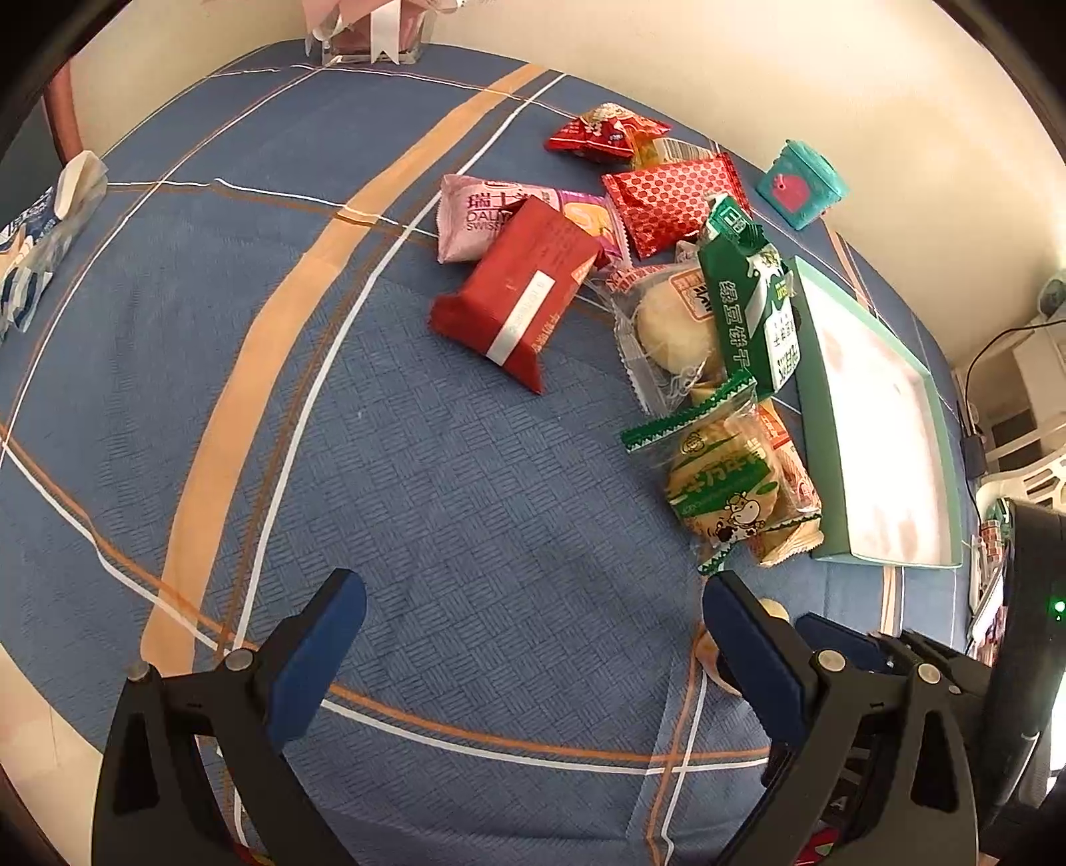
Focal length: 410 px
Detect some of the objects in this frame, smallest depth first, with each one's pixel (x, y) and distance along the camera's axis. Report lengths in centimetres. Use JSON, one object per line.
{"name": "green snack packet", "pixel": [747, 282], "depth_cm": 14.0}
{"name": "dark red snack packet", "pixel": [512, 304], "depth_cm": 15.4}
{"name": "clear plastic bag", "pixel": [719, 463], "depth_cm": 15.4}
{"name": "pink snack packet", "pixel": [472, 212], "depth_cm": 16.6}
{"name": "clear plastic bag", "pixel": [667, 339], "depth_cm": 17.0}
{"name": "red patterned snack packet", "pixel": [661, 206], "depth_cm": 21.7}
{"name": "red patterned snack packet", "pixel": [606, 131], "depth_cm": 22.0}

